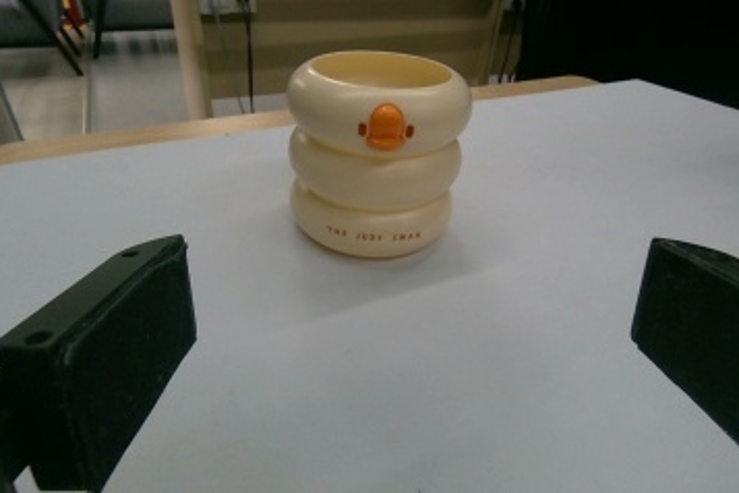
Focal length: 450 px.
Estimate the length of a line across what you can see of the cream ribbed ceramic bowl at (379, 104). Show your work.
True size ≈ 9.4 cm
Edge pixels: (290, 104), (470, 104)
Size in the image = 470 - 290 = 180 px
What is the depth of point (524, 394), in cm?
19.7
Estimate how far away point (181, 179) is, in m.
0.34
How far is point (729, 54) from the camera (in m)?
0.95
